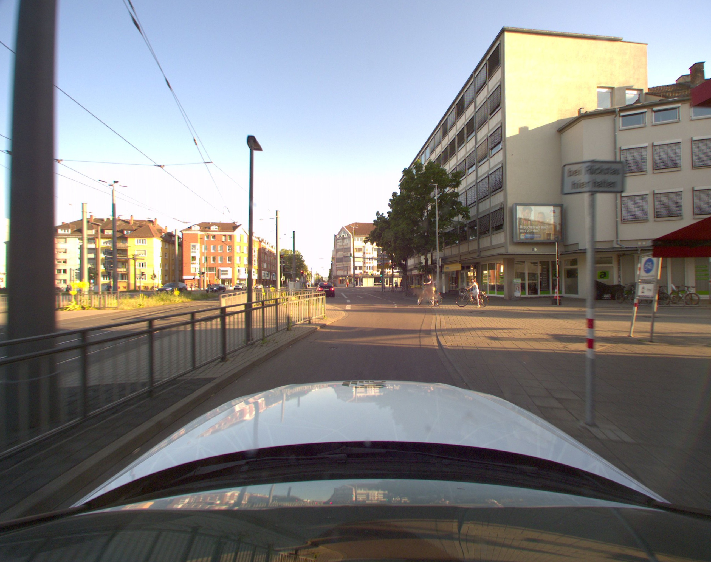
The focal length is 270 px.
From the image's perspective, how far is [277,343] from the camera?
5.93 m

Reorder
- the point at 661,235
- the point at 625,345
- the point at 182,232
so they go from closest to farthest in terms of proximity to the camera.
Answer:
the point at 661,235 → the point at 625,345 → the point at 182,232

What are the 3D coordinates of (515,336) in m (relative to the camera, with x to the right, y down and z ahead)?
(4.12, 1.49, 7.07)

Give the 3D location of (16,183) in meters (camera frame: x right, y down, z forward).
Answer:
(-3.46, -0.95, 2.68)

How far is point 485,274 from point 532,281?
345 centimetres

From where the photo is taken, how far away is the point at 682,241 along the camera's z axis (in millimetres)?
4965

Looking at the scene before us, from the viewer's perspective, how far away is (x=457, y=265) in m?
23.9

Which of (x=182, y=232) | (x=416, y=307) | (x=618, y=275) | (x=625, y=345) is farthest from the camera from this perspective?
(x=182, y=232)

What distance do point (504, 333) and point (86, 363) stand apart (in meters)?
8.30

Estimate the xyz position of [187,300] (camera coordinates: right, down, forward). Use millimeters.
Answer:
(-14237, 1691, 21929)

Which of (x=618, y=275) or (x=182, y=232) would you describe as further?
(x=182, y=232)

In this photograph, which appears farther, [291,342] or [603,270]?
[603,270]

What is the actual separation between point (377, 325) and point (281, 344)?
147 inches

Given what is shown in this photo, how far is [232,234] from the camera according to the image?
7959 cm

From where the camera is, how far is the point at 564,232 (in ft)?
63.7

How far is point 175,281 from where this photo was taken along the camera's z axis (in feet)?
80.6

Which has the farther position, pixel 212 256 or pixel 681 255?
pixel 212 256

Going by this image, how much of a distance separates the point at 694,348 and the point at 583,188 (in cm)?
603

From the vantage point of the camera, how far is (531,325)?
882 cm

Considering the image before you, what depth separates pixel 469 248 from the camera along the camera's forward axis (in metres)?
24.8

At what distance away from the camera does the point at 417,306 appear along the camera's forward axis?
1549 centimetres

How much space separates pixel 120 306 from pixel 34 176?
55.0ft

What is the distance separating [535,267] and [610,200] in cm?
720
